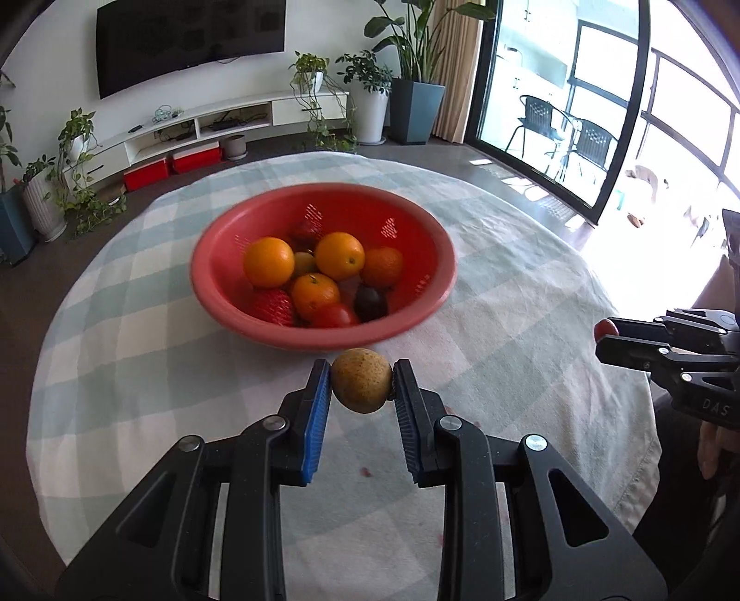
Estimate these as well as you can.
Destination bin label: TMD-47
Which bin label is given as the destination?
TMD-47
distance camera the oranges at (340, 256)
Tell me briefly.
About 20.7cm.
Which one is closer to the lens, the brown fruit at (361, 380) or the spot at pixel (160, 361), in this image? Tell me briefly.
The nearer one is the brown fruit at (361, 380).
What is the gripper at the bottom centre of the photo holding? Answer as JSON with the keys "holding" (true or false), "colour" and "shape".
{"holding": true, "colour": "brown", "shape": "round"}
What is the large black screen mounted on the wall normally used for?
Watching TV
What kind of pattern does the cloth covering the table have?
A checked pattern
